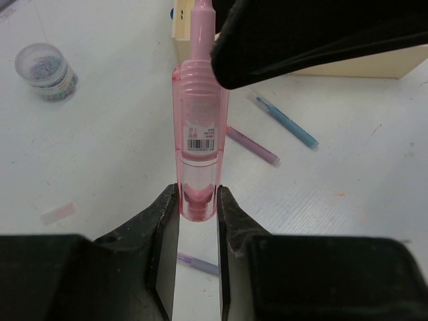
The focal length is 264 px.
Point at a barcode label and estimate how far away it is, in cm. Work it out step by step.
Location: (202, 137)
Opposite edges: (183, 139), (217, 139)
Size in the image = 217 - 183 = 34 px
True size ≈ 1.6 cm
Depth = focal length * true size / size in the image = 264 * 1.6 / 34 = 12.4 cm
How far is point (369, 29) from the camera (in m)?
0.07
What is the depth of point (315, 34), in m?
0.08
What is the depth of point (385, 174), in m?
0.35
